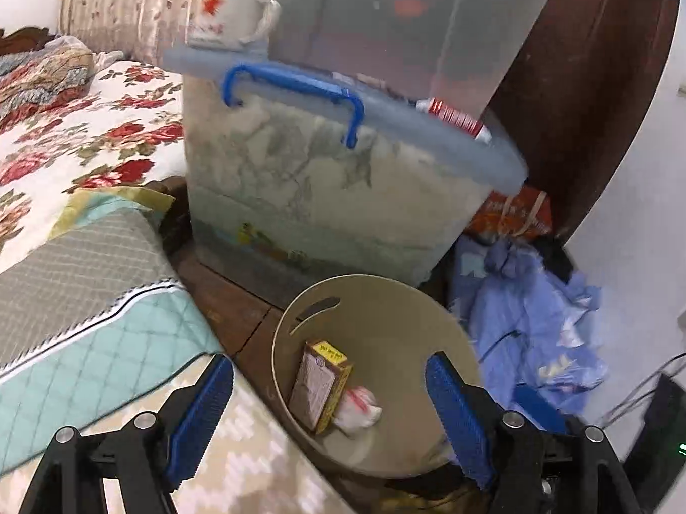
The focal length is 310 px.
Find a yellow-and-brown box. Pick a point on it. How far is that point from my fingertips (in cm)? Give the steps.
Where the fingertips would meet: pixel (330, 362), depth ≈ 13.1 cm
Yellow-and-brown box: pixel (318, 386), depth ≈ 34.7 cm
Ahead = object depth − fingertip depth = 34.7 − 13.1 = 21.6 cm
Right of the fingertips ≈ -1.4 cm
Down from the fingertips ≈ 8.8 cm
Total distance = √(ahead² + right² + down²) = √(21.6² + (-1.4)² + 8.8²) = 23.4 cm
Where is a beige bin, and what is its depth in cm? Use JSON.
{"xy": [459, 346], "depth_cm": 32.0}
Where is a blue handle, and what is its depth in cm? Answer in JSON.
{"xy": [299, 88], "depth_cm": 23.6}
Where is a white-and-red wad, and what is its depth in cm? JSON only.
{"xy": [359, 408], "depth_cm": 37.1}
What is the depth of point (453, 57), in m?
0.250
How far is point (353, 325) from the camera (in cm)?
36.7
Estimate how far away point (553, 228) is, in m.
0.884
